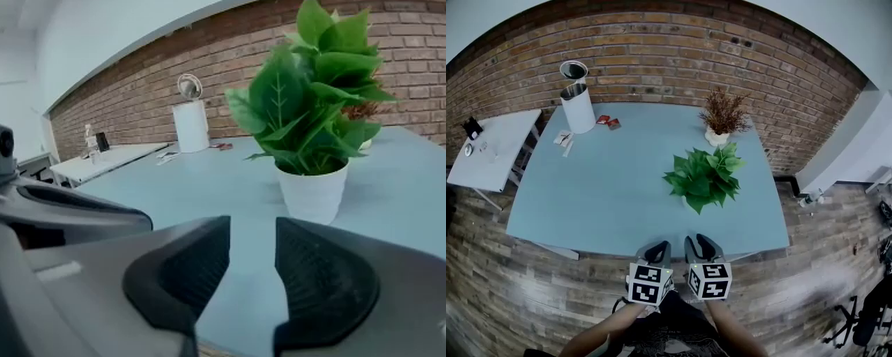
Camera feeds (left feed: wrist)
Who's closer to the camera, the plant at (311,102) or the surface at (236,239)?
the plant at (311,102)
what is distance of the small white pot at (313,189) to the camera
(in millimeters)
195 millimeters
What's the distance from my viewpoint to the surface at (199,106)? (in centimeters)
71.6 centimeters
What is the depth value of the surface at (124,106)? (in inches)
48.1 inches
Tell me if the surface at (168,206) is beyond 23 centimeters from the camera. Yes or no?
yes
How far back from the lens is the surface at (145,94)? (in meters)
1.060 meters
